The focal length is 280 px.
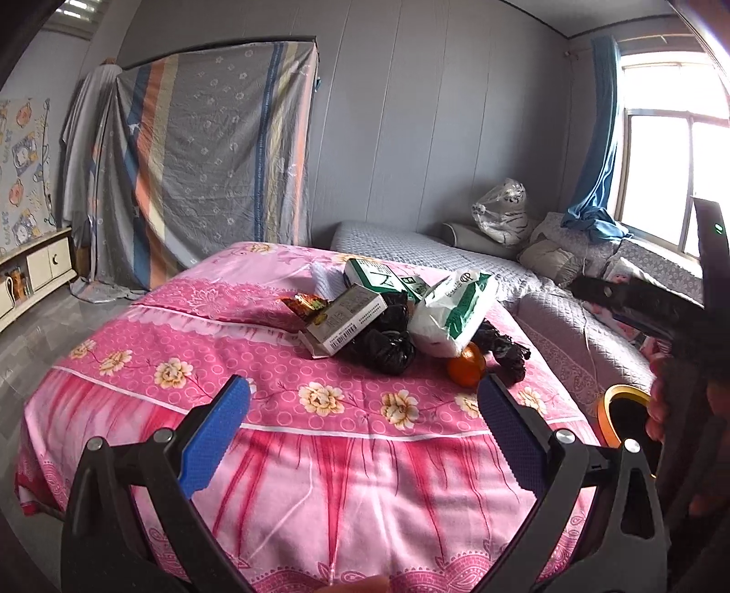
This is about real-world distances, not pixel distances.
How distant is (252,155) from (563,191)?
2582 millimetres

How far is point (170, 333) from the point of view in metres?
0.310

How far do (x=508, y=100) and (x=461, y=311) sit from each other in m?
2.403

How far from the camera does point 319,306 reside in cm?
39.5

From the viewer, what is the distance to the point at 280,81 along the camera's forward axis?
3.759ft

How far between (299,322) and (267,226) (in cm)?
122.8

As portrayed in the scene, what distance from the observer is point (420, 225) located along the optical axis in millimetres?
2099

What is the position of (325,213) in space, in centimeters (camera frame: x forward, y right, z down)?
(199.8, -28.6, -61.6)

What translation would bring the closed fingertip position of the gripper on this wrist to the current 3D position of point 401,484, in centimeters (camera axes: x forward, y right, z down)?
(5.8, 3.0, 11.7)

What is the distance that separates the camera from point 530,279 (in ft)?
4.584

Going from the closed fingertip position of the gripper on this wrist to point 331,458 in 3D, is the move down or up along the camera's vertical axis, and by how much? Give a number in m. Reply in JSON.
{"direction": "down", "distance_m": 0.099}

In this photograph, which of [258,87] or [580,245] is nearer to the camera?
[258,87]

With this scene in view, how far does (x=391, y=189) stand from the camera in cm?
196.9

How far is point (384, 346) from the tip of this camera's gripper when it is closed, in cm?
19.0

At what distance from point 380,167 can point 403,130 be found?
1.129 ft

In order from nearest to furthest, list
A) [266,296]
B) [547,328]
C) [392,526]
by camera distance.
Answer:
1. [392,526]
2. [266,296]
3. [547,328]

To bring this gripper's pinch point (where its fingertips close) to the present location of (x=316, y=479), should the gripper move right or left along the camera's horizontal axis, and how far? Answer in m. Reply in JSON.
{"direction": "left", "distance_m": 0.037}

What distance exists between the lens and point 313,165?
72.38 inches

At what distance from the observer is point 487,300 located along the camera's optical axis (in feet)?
1.251

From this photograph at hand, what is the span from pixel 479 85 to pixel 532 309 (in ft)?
5.999

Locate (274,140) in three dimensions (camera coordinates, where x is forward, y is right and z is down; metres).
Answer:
(1.289, -0.484, -0.840)

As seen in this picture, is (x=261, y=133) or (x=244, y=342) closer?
(x=244, y=342)

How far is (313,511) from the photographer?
15.4 centimetres

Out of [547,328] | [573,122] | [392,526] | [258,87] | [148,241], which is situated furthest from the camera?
[573,122]

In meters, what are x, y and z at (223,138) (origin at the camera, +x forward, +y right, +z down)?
(1.240, -0.789, -0.881)

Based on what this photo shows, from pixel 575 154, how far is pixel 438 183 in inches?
57.30

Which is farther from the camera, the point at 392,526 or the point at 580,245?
the point at 580,245
